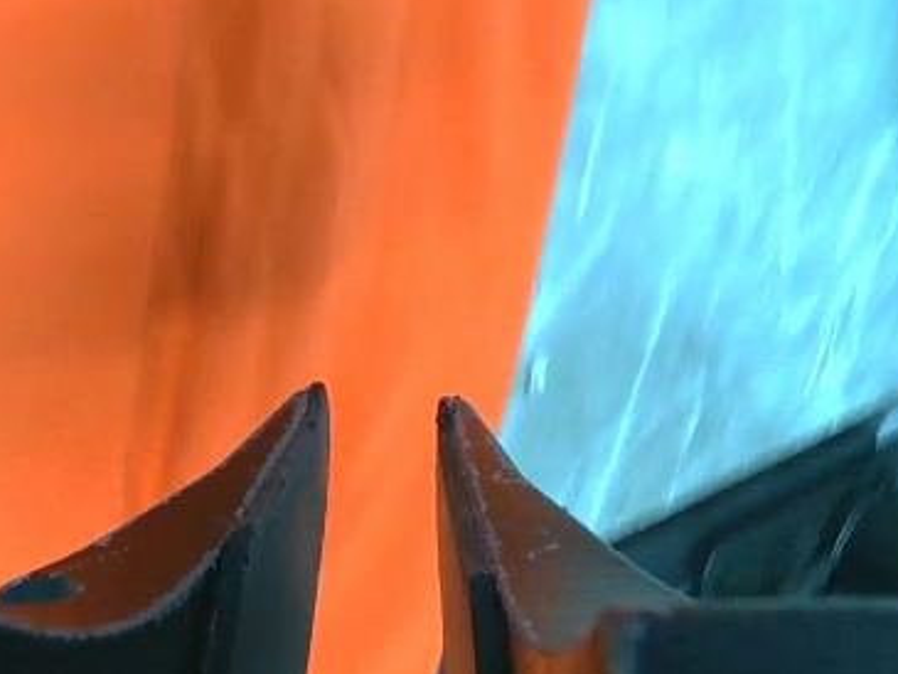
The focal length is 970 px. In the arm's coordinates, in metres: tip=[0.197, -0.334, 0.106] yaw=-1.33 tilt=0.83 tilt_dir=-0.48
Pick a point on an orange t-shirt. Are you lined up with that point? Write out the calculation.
Orange t-shirt: pixel (109, 60)
Going straight down, the gripper lands at: (173, 286)
Gap right in the picture ≈ -0.010 m
Gap up in the picture ≈ 0.050 m
Picture right, in the arm's axes = (cos(yaw), sin(yaw)) = (cos(-1.33), sin(-1.33)) = (0.238, -0.971)
Picture up, in the arm's axes = (-sin(yaw), cos(yaw)) = (0.971, 0.238)
Move = gap right · picture right + gap up · picture up = -0.010 · (0.238, -0.971) + 0.050 · (0.971, 0.238) = (0.046, 0.022) m
Goal = tip + move = (0.197, -0.334) + (0.046, 0.022) = (0.243, -0.312) m
Length of the move = √(0.046² + 0.022²) = 0.051 m
Lined up (within 0.02 m)? 0.051 ≥ 0.02, so no
